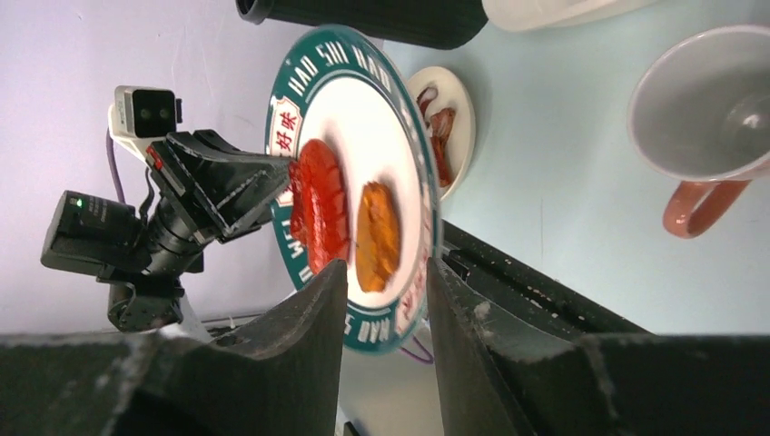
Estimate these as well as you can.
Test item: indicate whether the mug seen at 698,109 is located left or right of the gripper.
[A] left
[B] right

B

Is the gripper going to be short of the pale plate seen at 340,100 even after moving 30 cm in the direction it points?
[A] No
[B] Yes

A

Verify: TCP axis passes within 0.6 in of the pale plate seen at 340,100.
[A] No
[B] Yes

A

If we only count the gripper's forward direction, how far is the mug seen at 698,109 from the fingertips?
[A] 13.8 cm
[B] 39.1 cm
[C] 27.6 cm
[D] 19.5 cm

A

